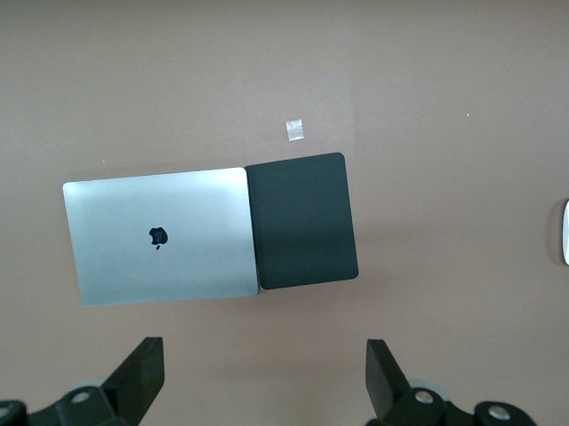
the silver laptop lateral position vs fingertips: Left by 20 centimetres
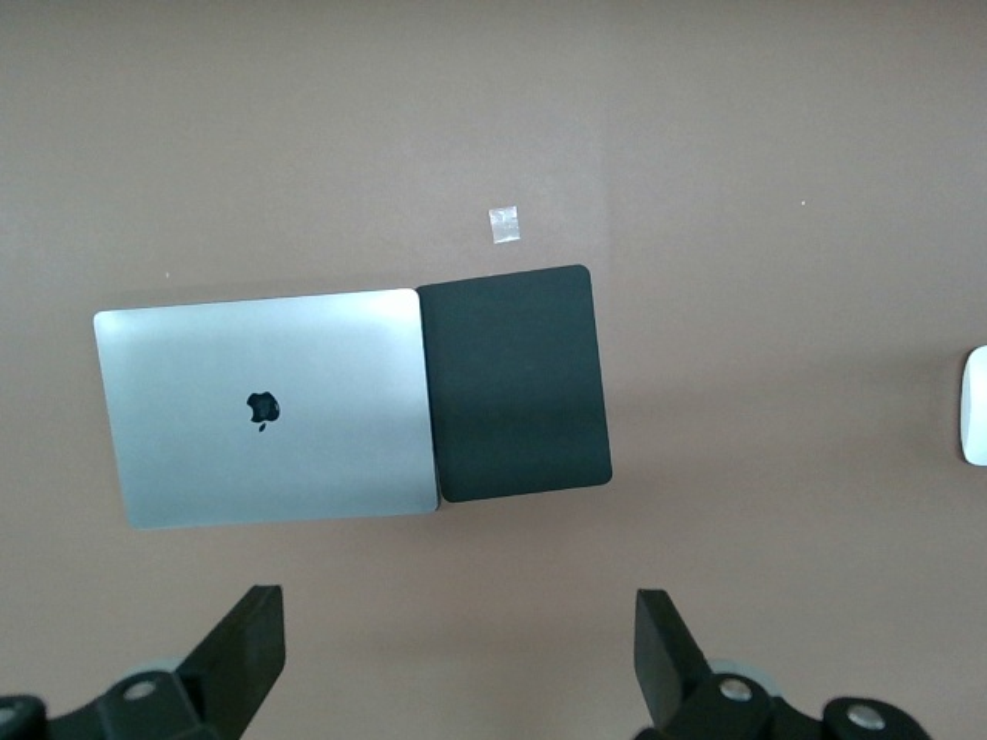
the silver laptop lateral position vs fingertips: Left by 19 centimetres
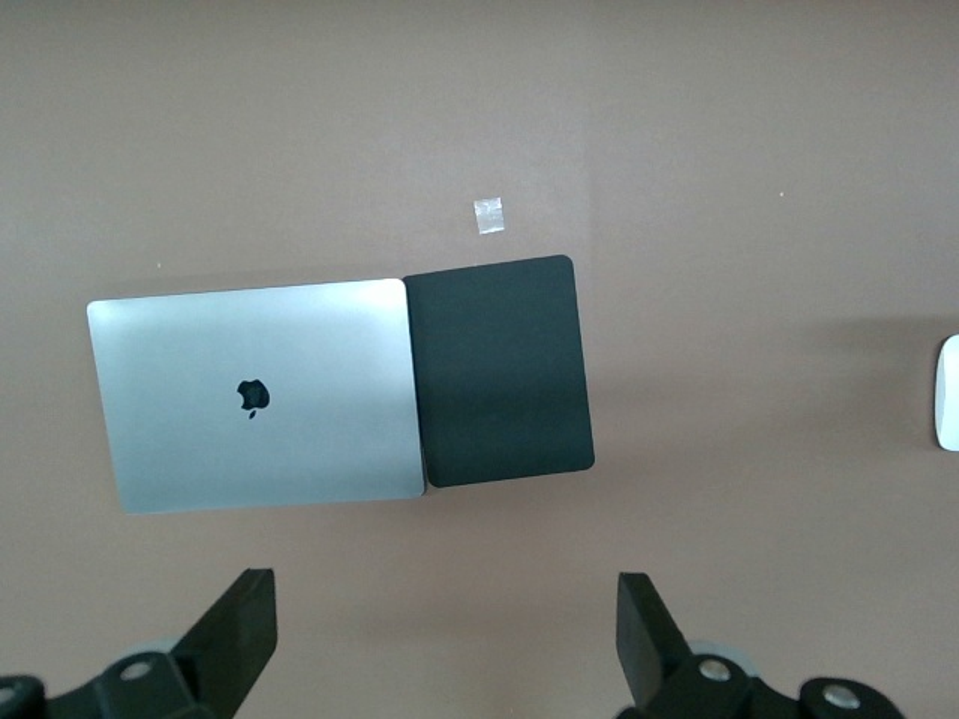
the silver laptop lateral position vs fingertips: Left by 21 centimetres
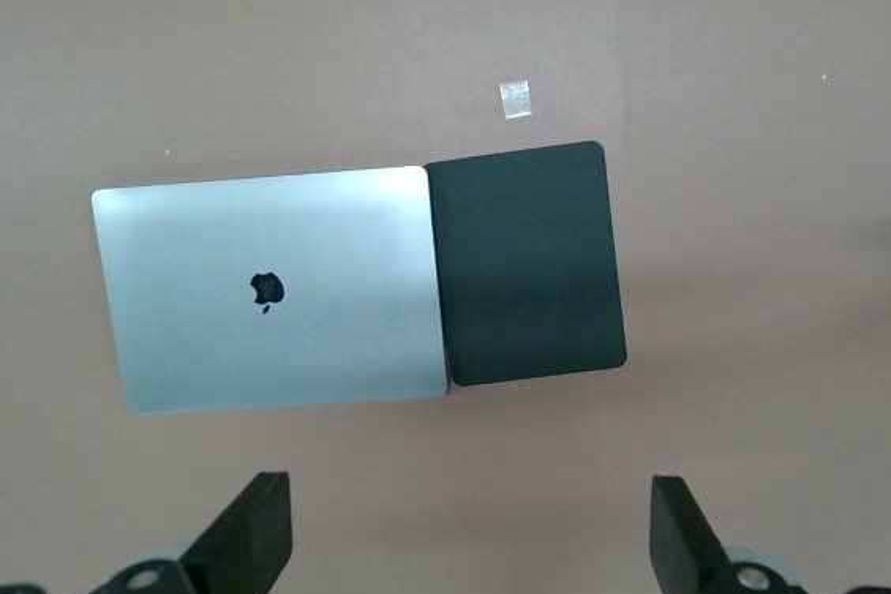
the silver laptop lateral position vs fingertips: Left by 21 centimetres
